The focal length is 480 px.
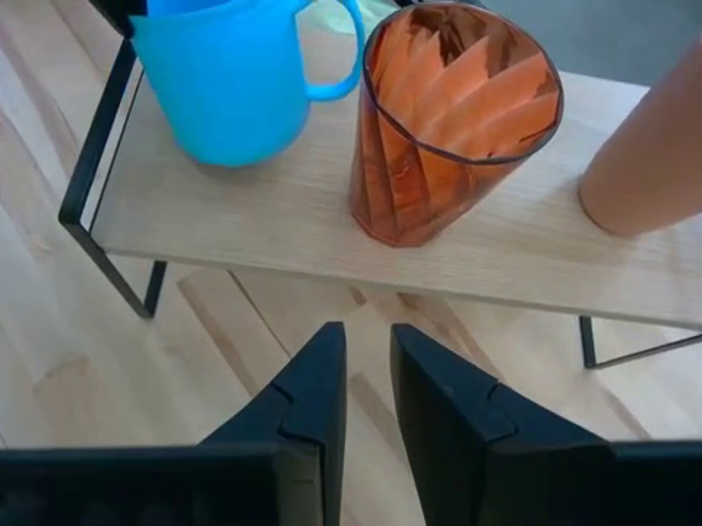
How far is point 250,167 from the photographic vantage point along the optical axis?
30.3 cm

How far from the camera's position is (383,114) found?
0.614ft

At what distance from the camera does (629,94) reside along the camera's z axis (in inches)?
14.82

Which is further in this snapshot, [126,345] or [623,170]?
[126,345]

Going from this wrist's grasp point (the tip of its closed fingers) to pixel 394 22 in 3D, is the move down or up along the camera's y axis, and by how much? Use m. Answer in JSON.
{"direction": "up", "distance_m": 0.125}

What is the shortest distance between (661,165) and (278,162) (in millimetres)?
220

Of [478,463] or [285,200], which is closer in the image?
[478,463]

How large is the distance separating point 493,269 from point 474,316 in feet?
0.496

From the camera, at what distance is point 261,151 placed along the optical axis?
0.264 meters

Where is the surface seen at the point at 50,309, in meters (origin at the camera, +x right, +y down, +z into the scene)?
(-0.254, 0.039, 0.390)

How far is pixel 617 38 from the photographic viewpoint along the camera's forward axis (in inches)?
68.92

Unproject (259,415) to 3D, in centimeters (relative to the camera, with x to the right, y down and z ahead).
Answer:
(-1.2, 2.1, 6.3)

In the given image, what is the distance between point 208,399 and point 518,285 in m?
0.254

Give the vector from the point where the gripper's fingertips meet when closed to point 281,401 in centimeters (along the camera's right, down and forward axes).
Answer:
(-1.7, 0.1, -4.1)

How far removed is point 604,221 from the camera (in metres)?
0.316

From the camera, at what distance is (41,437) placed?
13.87 inches

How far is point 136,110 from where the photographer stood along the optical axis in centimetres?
30.0

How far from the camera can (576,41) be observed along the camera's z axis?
1.713m

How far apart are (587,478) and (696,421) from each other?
20.02 inches

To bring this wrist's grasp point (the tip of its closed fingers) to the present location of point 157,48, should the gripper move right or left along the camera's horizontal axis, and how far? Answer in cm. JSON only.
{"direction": "left", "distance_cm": 9.6}

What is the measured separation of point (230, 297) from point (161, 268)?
0.221 feet

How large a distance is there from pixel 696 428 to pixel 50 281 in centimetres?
58.9

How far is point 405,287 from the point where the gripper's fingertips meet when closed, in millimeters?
184

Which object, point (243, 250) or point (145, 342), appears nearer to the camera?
point (243, 250)

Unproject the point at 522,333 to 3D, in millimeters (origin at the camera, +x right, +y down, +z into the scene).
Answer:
(159, 66, 446)

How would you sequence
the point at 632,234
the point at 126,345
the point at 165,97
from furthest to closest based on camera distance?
1. the point at 126,345
2. the point at 632,234
3. the point at 165,97

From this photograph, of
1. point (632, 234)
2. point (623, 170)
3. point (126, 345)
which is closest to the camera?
point (623, 170)
